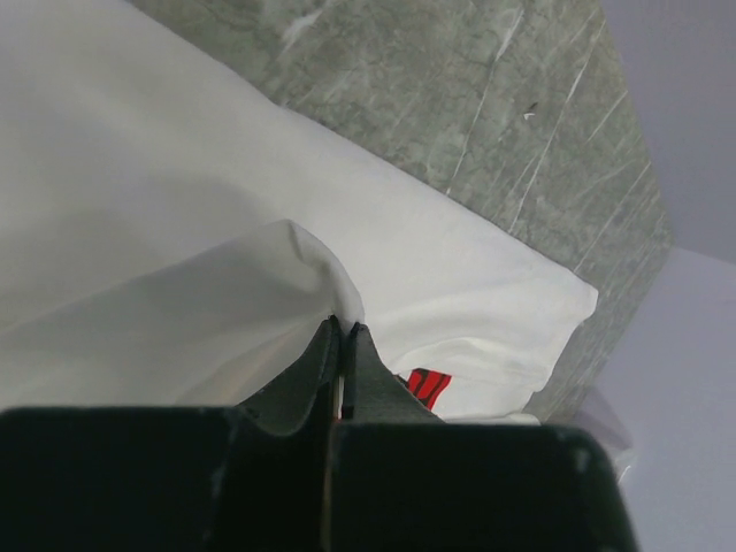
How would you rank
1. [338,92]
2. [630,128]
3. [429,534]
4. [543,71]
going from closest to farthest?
[429,534] → [338,92] → [543,71] → [630,128]

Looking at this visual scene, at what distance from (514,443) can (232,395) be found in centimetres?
19.6

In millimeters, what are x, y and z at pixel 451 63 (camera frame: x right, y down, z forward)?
(46, -116, 241)

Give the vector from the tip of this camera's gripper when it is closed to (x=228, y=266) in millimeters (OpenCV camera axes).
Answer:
(-52, -23, 41)

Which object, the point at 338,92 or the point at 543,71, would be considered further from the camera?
the point at 543,71

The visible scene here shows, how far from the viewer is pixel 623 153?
0.45 m

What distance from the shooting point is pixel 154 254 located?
0.17 meters

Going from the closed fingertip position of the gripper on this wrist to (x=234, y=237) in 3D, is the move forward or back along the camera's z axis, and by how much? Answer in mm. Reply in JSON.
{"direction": "forward", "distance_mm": 41}

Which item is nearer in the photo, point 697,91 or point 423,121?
point 423,121

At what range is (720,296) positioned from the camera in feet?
2.38

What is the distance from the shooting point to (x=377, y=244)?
0.843ft

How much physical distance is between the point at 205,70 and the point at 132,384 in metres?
0.13

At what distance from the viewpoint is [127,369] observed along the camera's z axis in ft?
0.59

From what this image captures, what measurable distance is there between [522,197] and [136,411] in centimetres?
35.3

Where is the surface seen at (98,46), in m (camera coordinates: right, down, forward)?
(-0.083, -0.072, 0.138)

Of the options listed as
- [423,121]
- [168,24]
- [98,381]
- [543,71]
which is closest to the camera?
[168,24]

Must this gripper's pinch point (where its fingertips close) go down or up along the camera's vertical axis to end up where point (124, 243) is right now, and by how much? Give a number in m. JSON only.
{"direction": "up", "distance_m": 0.031}

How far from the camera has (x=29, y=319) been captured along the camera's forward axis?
155 millimetres

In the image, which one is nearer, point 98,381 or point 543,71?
point 98,381

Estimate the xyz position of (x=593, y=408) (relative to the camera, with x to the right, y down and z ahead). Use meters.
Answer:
(0.407, 0.232, 0.798)

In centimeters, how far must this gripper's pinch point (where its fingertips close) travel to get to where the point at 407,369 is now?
19.2

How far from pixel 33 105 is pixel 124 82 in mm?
27

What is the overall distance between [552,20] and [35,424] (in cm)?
33.6

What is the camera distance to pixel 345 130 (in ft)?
0.70

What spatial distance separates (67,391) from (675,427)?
85.1 centimetres

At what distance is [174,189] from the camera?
0.17m

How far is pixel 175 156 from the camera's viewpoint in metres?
0.16
